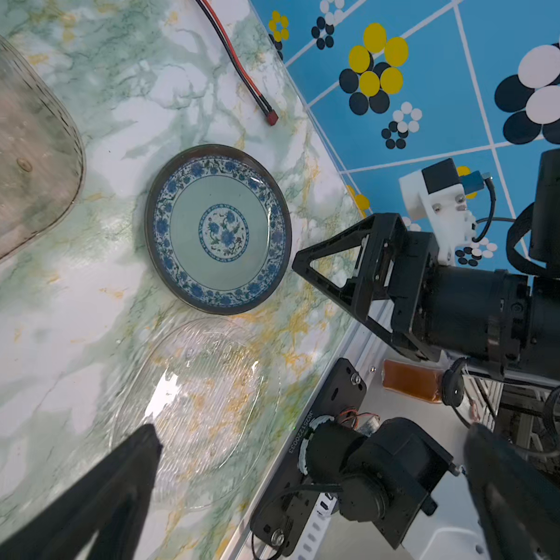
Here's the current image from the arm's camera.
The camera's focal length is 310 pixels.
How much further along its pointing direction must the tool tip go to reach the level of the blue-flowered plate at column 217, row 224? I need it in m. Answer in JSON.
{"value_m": 0.228}
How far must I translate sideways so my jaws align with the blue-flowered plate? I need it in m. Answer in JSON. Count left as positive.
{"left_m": 0.087}
